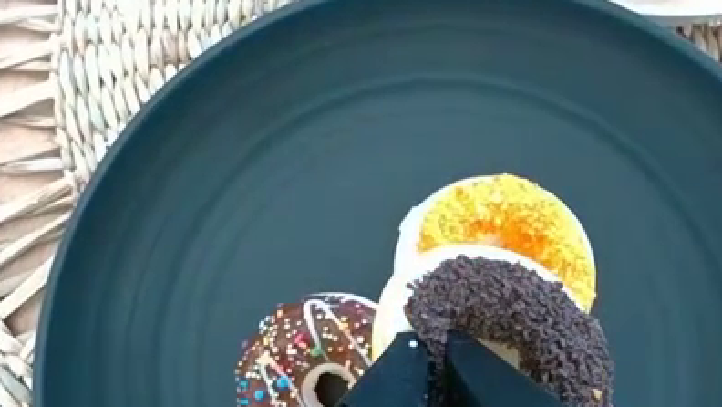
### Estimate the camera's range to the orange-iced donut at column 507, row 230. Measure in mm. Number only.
137

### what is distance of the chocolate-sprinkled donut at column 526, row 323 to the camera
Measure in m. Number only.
0.104

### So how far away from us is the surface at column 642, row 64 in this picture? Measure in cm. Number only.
15.3

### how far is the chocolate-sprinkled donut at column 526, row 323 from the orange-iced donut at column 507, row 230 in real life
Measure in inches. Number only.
1.4

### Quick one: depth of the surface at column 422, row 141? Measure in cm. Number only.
16.6

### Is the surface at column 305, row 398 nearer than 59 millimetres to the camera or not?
no

